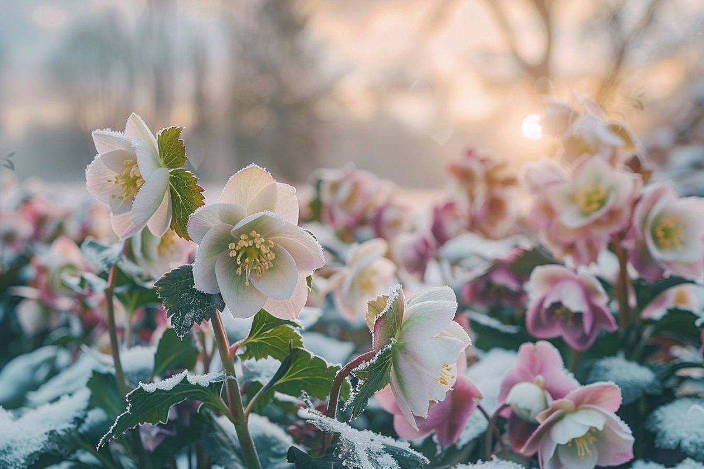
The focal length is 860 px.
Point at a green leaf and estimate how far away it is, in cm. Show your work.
Location: (165, 398)
Endpoints: (98, 443), (232, 377)
Size in the image = sqrt((232 - 98)**2 + (443 - 377)**2) = 149 px
True size ~ 7.0 cm
Depth = focal length * true size / size in the image = 860 * 7.0 / 149 = 40.4 cm
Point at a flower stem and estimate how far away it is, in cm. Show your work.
Location: (115, 333)
Endpoints: (110, 267), (122, 395)
Size in the image = sqrt((122 - 110)**2 + (395 - 267)**2) = 129 px
True size ~ 7.5 cm
Depth = focal length * true size / size in the image = 860 * 7.5 / 129 = 50.0 cm
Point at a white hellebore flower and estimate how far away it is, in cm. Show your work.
Location: (254, 246)
Endpoints: (234, 174), (274, 315)
Size in the image = sqrt((274 - 234)**2 + (315 - 174)**2) = 147 px
True size ~ 6.7 cm
Depth = focal length * true size / size in the image = 860 * 6.7 / 147 = 39.2 cm
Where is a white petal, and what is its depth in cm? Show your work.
Location: (210, 257)
Endpoints: (200, 290), (221, 224)
Size in the image = sqrt((221 - 200)**2 + (290 - 224)**2) = 69 px
True size ~ 3.1 cm
Depth = focal length * true size / size in the image = 860 * 3.1 / 69 = 38.6 cm
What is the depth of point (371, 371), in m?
0.395
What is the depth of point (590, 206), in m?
0.607
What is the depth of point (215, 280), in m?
0.393
